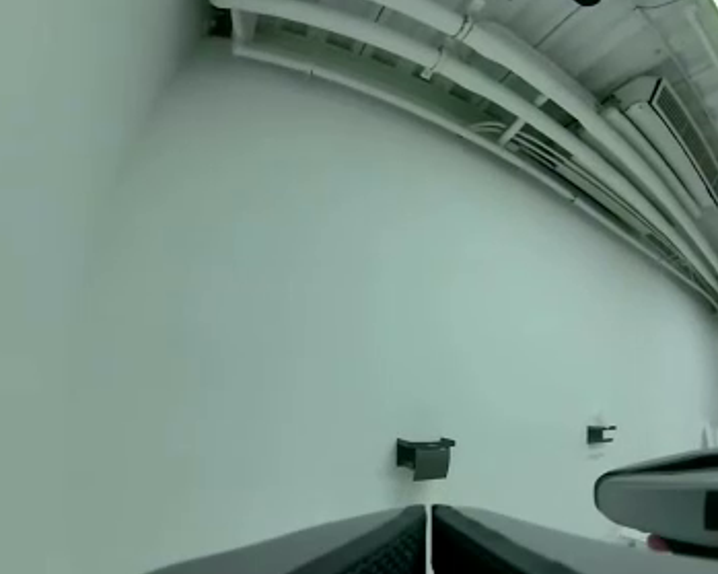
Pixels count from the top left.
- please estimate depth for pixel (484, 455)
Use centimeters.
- 102.9 cm
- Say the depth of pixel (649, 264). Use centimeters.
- 209.4 cm
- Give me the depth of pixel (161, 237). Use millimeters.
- 991 mm
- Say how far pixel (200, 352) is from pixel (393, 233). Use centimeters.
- 81.3 cm
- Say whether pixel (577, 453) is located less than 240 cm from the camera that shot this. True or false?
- true
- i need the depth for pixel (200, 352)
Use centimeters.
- 90.6 cm
